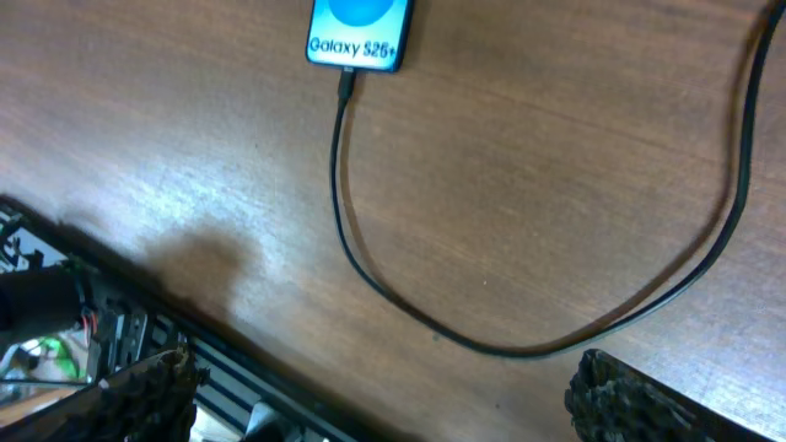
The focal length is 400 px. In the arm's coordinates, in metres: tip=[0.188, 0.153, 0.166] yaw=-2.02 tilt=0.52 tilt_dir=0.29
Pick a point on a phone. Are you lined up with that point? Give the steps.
Phone: pixel (359, 30)
Spot straight below the gripper: (489, 260)
Error right in the picture ≈ -0.088 m
Error up in the picture ≈ 0.155 m
Picture right, in the arm's axes = (cos(yaw), sin(yaw)) = (cos(-2.02), sin(-2.02)) = (-0.434, -0.901)
Picture up, in the arm's axes = (-sin(yaw), cos(yaw)) = (0.901, -0.434)
Move = error right * picture right + error up * picture up = -0.088 * (-0.434, -0.901) + 0.155 * (0.901, -0.434) = (0.178, 0.012) m
Goal = tip + move = (0.188, 0.153) + (0.178, 0.012) = (0.366, 0.165) m
Distance to move = sqrt(0.178^2 + 0.012^2) = 0.178 m
Lined up (within 0.02 m)? 0.178 >= 0.02, so no
